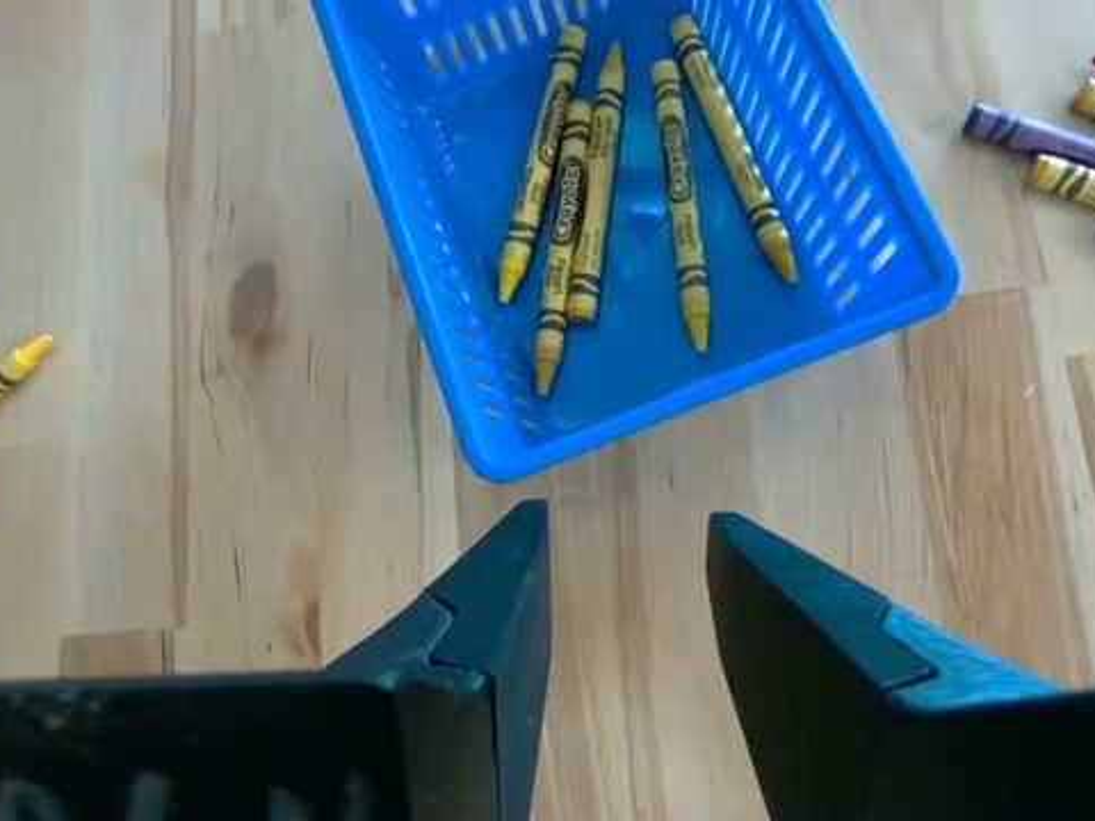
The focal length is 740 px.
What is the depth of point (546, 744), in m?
0.204
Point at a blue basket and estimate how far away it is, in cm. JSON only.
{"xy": [439, 60], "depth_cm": 23.2}
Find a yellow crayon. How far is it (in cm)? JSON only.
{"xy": [3, 377], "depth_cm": 24.6}
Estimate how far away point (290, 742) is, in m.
0.035
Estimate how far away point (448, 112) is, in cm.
24.2
